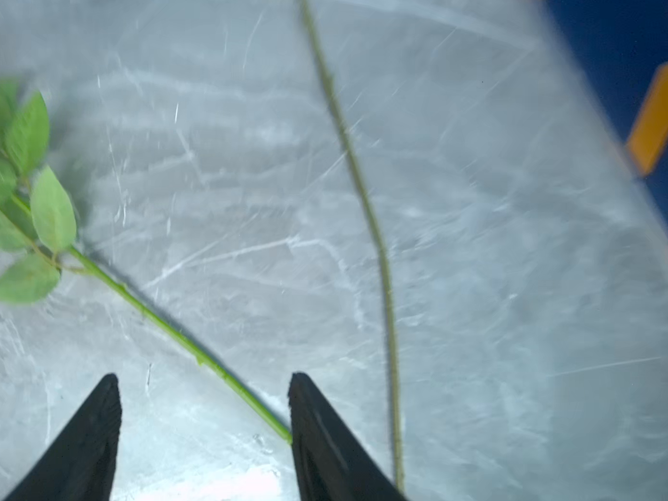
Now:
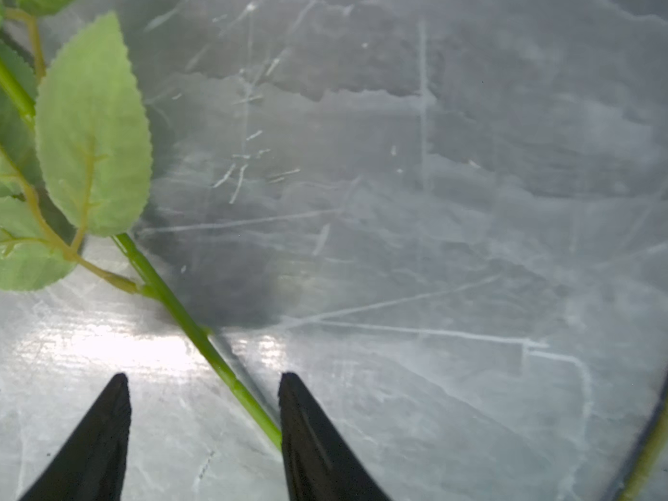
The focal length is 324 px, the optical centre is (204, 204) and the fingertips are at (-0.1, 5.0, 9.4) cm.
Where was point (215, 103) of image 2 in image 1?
[106, 187]
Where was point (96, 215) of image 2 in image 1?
[59, 241]
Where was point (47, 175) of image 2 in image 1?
[39, 234]
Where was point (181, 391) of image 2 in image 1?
[124, 330]
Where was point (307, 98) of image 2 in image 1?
[142, 171]
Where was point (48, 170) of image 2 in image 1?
[39, 231]
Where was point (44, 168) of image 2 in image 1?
[37, 231]
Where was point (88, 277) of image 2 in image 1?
[66, 279]
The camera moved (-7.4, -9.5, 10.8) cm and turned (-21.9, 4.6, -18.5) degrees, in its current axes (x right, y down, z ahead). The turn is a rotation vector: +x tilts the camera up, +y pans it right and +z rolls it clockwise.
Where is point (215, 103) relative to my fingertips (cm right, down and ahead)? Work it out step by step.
Match in image 1: (106, 187)
Lens distortion: small
Corrected for the turn = (106, 187) rotated by (21.9, -4.6, 18.5) degrees = (97, 12)
Disparity in x = 97 - 215 = -118 px
Pixels from centre = 97 - 204 = -107 px
Depth = (focal length * move right - pixels from centre * move ahead) / disparity = (324 * (-7.4) - (-107) * 10.8) / (-118) = (-2397.6 - (-1155.6)) / (-118) = -1242 / (-118) = 10.5 cm
Right of the camera ≈ 0.4 cm
Down from the camera ≈ -3.1 cm
Offset = (right, down, depth) - fingertips = (0.4, -3.1, 10.5) - (-0.1, 5.0, 9.4) = (0.5, -8.1, 1.1) cm
If I closed now, would that point be between the fingertips? no
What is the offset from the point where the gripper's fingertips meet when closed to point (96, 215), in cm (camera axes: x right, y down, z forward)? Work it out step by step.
Match in image 1: (59, 241)
Lens distortion: small
Corrected for the turn = (59, 241) rotated by (21.9, -4.6, 18.5) degrees = (33, 57)
Disparity in y = 57 - 215 = -158 px
Pixels from centre = 57 - 204 = -147 px
Depth = (focal length * move down - pixels from centre * move ahead) / disparity = (324 * (-9.5) - (-147) * 10.8) / (-158) = (-3078 - (-1587.6)) / (-158) = -1490.4 / (-158) = 9.4 cm
Right of the camera = (x - centre x) * depth / focal length = (96 - 204) * 9.4 / 324 = -3.1 cm
Down from the camera = (y - centre y) * depth / focal length = (215 - 204) * 9.4 / 324 = 0.3 cm
Offset = (right, down, depth) - fingertips = (-3.1, 0.3, 9.4) - (-0.1, 5.0, 9.4) = (-3.0, -4.7, 0.0) cm
If I closed now, would that point be between the fingertips? no
